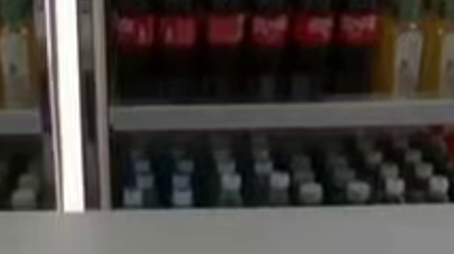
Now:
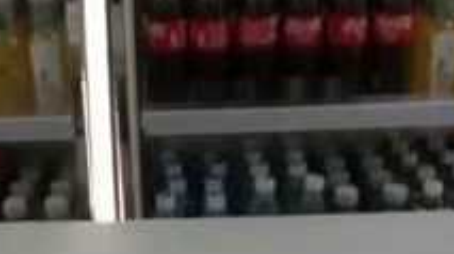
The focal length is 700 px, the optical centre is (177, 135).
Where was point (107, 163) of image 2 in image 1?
[75, 158]
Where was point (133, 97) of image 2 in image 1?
[101, 92]
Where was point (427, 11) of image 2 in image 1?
[391, 13]
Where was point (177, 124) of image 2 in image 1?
[146, 120]
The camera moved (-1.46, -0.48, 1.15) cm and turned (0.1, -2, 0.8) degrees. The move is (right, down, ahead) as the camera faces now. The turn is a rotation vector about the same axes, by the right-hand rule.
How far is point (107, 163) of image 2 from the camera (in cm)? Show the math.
Match in image 1: (75, 158)
Lens distortion: small
Corrected for the turn = (75, 158) rotated by (-0.1, 2, -0.8) degrees = (100, 160)
Disparity in x = 100 - 107 = -7 px, too small to triangulate
Depth ≈ 102.6 cm
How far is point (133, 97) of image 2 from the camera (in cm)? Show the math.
Match in image 1: (101, 92)
Lens distortion: small
Corrected for the turn = (101, 92) rotated by (-0.1, 2, -0.8) degrees = (125, 94)
Disparity in x = 125 - 133 = -8 px, too small to triangulate
Depth ≈ 104.2 cm
